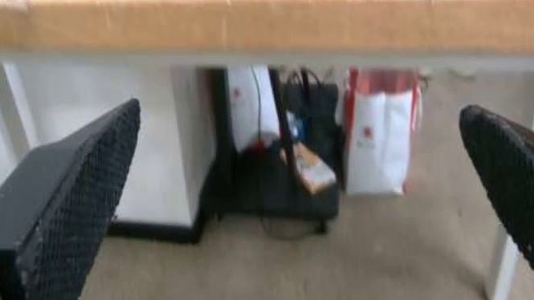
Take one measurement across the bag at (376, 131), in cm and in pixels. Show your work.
Real size ≈ 20.1 cm
Opposite edges: (346, 131), (412, 132)
Size in pixels = √((412 − 346)² + (132 − 131)²) = 66 px
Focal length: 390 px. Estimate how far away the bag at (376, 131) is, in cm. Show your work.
Depth = focal length × real size / size in pixels = 390 × 20.1 / 66 = 118.8 cm
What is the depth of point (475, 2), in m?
0.18
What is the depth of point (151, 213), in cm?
116.6
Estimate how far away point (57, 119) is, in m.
1.10
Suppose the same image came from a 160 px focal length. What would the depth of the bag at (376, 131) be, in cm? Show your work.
Depth = focal length × real size / size in pixels = 160 × 20.1 / 66 = 48.7 cm
